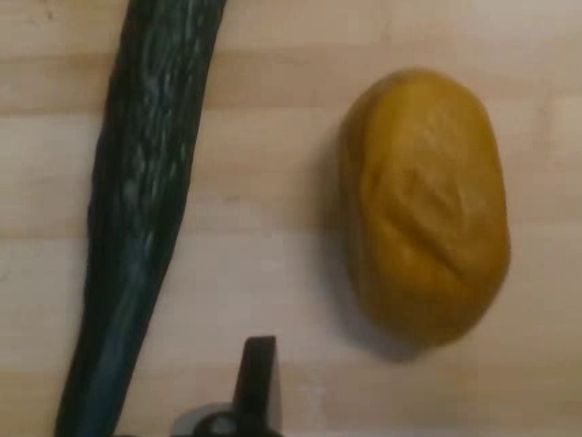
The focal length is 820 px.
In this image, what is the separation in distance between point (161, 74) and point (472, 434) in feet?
0.53

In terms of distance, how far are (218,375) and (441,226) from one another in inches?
3.86

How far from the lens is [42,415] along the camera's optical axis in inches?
11.23

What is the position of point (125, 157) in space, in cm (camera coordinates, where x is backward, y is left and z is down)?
(-26.7, 5.3, -2.0)

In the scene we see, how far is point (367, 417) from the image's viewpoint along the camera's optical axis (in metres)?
0.28

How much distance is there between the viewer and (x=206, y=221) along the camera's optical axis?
0.30 metres

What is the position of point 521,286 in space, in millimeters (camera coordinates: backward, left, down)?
(-289, -81, 24)

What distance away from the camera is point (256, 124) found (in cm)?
30.1

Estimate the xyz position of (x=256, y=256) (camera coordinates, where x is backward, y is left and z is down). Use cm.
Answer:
(-29.4, 1.2, 1.4)

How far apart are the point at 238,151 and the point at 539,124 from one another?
0.11 m

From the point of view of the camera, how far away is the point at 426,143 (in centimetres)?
24.7

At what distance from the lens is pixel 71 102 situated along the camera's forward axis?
302 millimetres

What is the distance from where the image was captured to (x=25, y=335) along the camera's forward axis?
29.0cm

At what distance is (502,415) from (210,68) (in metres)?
0.16

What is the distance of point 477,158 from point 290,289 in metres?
0.08

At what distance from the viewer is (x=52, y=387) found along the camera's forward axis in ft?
0.94

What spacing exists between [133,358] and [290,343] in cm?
5.4

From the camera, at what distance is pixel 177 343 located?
290 millimetres
